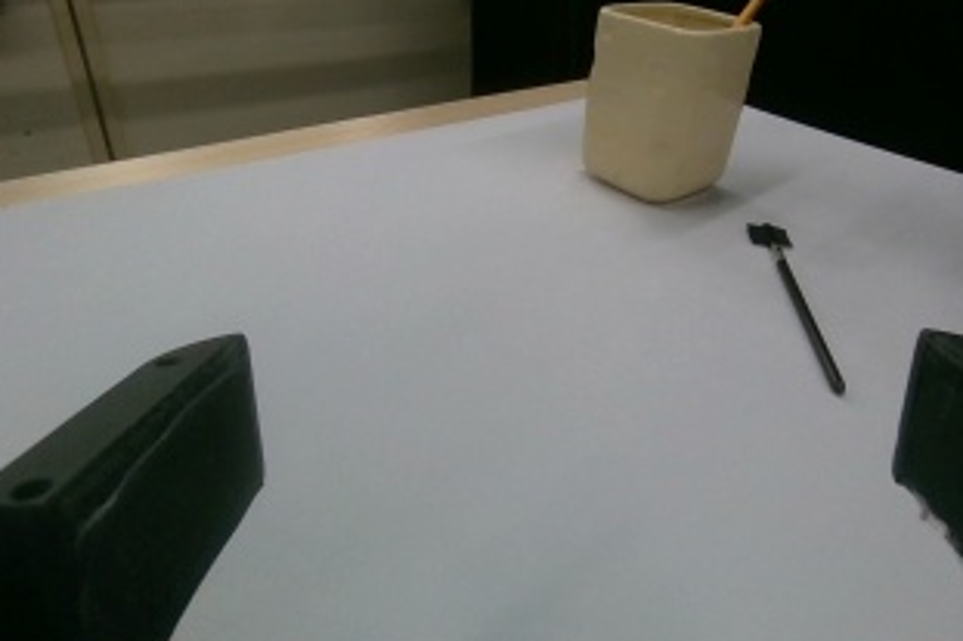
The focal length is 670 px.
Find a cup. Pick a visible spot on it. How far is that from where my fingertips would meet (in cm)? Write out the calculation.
Where the fingertips would meet: at (573, 352), depth ≈ 11.2 cm
Cup: at (673, 51), depth ≈ 38.6 cm
Ahead = object depth - fingertip depth = 38.6 - 11.2 = 27.4 cm
Right of the fingertips ≈ 8.4 cm
Down from the fingertips ≈ -15.8 cm
Distance = sqrt(ahead^2 + right^2 + down^2) = sqrt(27.4^2 + 8.4^2 + (-15.8)^2) = 32.7 cm
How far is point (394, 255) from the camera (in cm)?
36.1
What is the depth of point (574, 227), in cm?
40.5
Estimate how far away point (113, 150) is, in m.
1.377
